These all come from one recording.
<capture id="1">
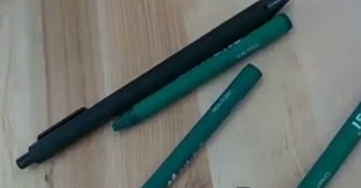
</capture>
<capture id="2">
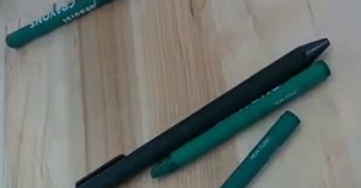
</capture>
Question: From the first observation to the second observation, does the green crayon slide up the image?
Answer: no

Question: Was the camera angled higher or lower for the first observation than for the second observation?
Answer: lower

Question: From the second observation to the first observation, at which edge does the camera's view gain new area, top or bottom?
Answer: bottom

